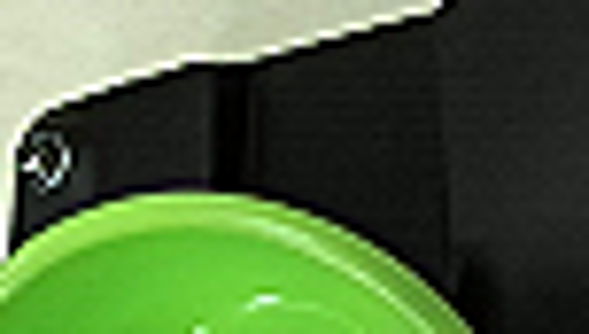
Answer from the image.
In terms of distance to the camera, which is greater: point (414, 221) or point (158, 135)? Answer in JSON. Answer: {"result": "point (158, 135)"}
Estimate the distance from the camera to point (468, 167). Give it in mm. Answer in JSON. Answer: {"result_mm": 441}
depth of point (158, 221)
Give it in mm. Answer in JSON. Answer: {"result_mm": 153}
